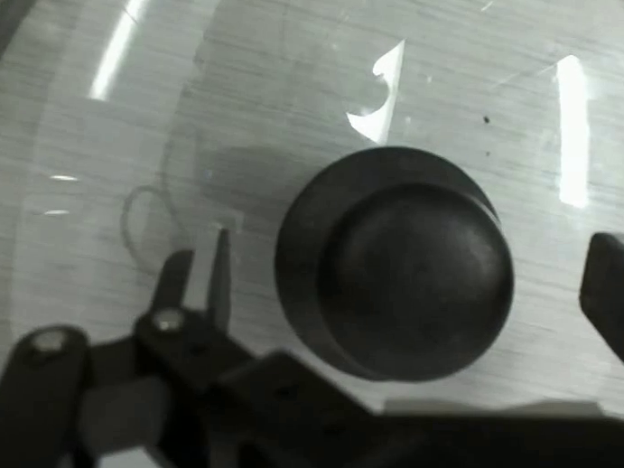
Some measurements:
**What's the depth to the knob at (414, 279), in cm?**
Approximately 16.0 centimeters.

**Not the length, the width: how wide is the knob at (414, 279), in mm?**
60 millimeters wide.

